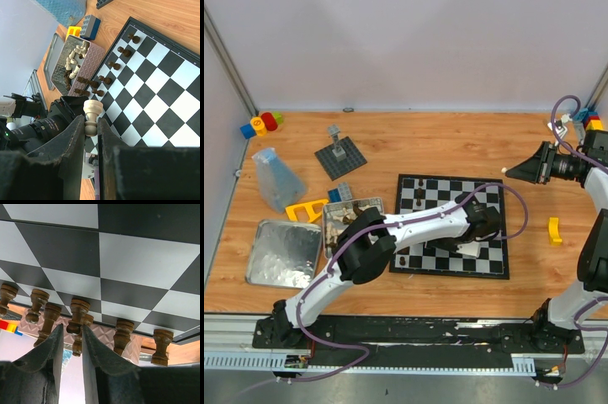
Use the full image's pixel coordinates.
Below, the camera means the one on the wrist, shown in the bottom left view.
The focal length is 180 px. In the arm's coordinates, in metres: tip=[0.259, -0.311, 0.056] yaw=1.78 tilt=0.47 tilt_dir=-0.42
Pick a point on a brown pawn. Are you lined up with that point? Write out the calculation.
Brown pawn: at (77, 316)
Spot straight below the gripper: (72, 326)
Gap right in the picture ≈ 0.001 m
Gap up in the picture ≈ 0.005 m
Picture right, in the arm's axes = (cos(yaw), sin(yaw)) = (cos(1.78), sin(1.78)) = (-0.208, 0.978)
Picture up, in the arm's axes = (-sin(yaw), cos(yaw)) = (-0.978, -0.208)
Move = gap right × picture right + gap up × picture up = 0.001 × (-0.208, 0.978) + 0.005 × (-0.978, -0.208) = (-0.005, 0.000) m
New position = tip + move = (0.259, -0.311) + (-0.005, 0.000) = (0.254, -0.311) m
Distance to move = √((-0.005)² + 0.000²) = 0.005 m
Lined up (within 0.02 m)? 0.005 < 0.02, so yes
